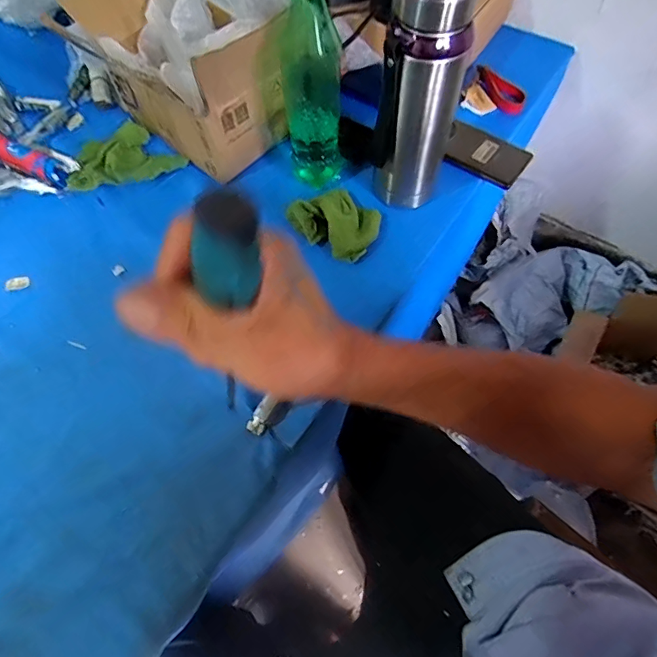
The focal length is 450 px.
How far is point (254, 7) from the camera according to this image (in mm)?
577

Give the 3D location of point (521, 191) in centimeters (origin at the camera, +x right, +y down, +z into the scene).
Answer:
(38.0, -26.9, 89.4)

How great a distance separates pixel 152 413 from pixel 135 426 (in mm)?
19

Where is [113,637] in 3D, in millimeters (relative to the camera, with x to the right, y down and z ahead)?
(-167, 241, 353)

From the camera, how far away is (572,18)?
72.1 cm

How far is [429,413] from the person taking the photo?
27.7 centimetres

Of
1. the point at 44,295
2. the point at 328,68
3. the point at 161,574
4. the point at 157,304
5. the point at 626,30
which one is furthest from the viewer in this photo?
the point at 626,30

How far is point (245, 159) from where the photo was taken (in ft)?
1.876

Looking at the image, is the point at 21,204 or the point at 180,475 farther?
the point at 21,204

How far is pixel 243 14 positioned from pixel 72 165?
0.934 feet

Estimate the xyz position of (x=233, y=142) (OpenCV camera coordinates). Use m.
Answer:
(-0.113, -0.222, 0.541)

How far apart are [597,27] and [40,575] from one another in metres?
0.999

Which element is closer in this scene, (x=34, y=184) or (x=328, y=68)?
(x=328, y=68)

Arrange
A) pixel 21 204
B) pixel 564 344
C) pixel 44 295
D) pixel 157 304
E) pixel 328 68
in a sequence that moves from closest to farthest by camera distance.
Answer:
pixel 157 304
pixel 328 68
pixel 44 295
pixel 21 204
pixel 564 344

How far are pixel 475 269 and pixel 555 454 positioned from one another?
742mm

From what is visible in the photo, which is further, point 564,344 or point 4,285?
point 564,344

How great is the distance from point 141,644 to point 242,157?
19.95 inches

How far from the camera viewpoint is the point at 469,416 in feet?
0.912

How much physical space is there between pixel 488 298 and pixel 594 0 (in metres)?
0.541

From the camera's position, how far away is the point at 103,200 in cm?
57.0

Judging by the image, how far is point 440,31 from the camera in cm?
39.2

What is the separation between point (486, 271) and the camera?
38.59 inches

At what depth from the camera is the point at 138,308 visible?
7.68 inches
